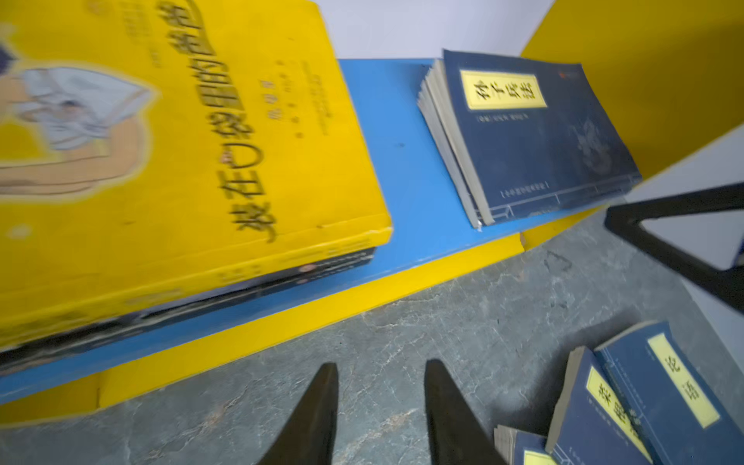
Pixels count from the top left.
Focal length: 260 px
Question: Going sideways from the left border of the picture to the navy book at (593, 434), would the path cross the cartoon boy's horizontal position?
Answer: yes

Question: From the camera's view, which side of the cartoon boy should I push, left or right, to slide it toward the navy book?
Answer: left

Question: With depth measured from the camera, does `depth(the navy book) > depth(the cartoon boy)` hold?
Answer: yes

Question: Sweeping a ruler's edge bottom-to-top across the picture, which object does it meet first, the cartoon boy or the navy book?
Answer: the navy book

